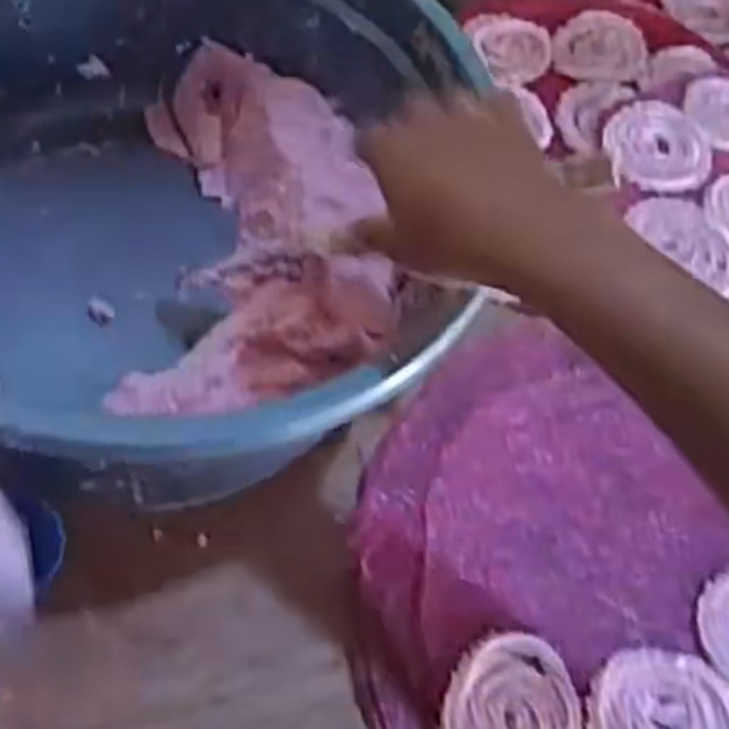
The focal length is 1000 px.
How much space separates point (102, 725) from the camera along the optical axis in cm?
53.3

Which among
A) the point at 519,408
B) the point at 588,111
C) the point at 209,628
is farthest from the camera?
the point at 588,111

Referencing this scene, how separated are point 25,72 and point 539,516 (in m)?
0.470

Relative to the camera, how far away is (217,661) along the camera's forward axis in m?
0.558

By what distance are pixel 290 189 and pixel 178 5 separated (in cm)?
16.9

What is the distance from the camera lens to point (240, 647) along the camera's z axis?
1.855ft

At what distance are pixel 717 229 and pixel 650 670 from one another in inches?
13.37

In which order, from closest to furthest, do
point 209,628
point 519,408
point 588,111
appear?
1. point 209,628
2. point 519,408
3. point 588,111

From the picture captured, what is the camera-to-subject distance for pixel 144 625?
56.2cm

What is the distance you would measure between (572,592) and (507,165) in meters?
0.294

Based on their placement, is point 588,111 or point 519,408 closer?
point 519,408

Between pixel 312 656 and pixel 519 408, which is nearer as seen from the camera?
pixel 312 656

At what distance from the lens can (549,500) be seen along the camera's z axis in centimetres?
64.9

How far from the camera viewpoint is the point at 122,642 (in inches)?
21.84

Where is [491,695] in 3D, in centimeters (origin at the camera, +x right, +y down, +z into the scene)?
(6.6, 17.3, 57.3)

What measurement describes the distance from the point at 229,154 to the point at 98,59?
0.123 meters

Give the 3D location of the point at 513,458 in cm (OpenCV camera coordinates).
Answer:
(9.2, 5.7, 65.4)

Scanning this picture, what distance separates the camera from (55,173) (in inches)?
27.82

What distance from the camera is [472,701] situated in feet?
1.867

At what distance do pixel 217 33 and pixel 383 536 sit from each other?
380 mm

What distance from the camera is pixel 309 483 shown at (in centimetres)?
60.6

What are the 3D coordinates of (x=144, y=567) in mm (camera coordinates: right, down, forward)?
(-126, 113, 582)

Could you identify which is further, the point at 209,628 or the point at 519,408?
the point at 519,408
